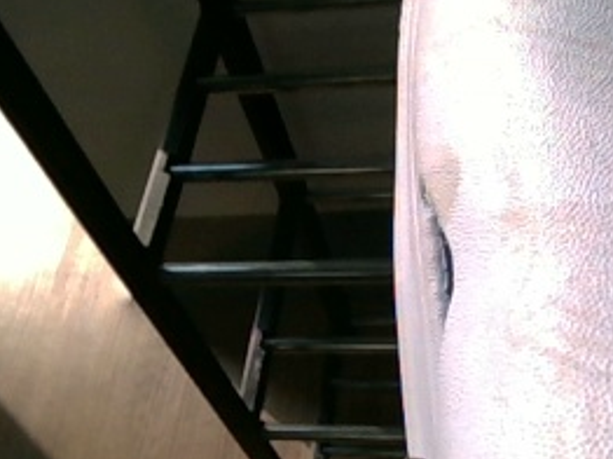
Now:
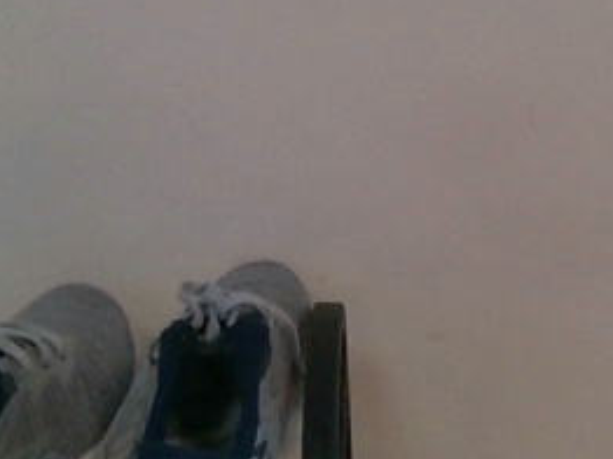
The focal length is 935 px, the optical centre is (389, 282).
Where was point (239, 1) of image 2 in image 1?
out of view
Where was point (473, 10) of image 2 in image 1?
out of view
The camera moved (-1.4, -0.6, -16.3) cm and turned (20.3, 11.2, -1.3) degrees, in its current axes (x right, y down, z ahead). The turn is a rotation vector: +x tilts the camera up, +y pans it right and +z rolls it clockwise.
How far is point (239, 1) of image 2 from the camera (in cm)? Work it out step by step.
Same point in image 1: out of view, so can't triangulate
Estimated depth ≈ 52.5 cm
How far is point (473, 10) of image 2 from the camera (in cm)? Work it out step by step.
Same point in image 1: out of view, so can't triangulate
Estimated depth ≈ 53.1 cm
